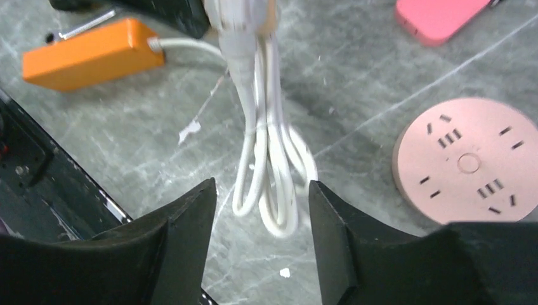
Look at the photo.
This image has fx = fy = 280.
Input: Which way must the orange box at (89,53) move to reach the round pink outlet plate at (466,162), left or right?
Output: Right
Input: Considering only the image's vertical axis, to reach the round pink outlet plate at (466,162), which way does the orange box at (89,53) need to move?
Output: Down
